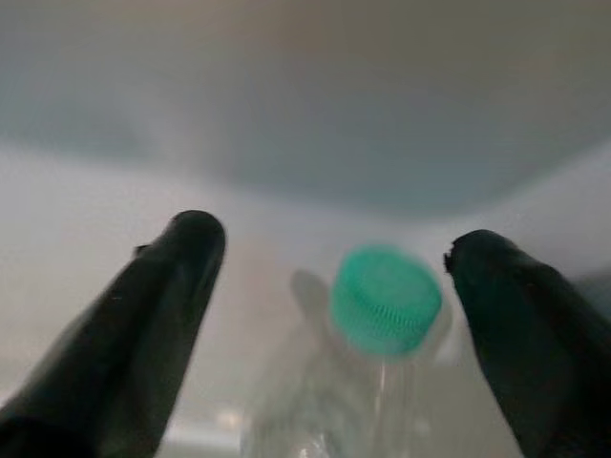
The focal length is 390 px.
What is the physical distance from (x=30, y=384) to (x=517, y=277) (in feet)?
0.28

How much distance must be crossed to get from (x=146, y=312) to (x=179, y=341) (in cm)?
1.6

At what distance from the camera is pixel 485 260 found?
8.4cm

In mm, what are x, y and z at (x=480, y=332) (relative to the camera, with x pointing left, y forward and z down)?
(-40, 86, 25)

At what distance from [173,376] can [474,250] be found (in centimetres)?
7.1

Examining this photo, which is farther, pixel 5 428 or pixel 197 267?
pixel 197 267

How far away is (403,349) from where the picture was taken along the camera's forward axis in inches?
3.94

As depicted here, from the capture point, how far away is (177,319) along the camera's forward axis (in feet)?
0.24

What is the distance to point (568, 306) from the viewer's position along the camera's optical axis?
65 mm

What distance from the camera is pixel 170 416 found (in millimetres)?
75

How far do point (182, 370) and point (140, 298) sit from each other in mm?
25

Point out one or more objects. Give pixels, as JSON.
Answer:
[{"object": "clear plastic bottle", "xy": [320, 405]}, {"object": "green cap", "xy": [386, 300]}]

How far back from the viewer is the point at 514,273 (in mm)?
75

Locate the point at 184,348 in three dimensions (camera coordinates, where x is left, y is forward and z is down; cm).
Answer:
(2.5, 7.9, 2.6)

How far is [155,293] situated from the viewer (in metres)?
0.07

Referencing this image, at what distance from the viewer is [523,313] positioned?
0.229 feet
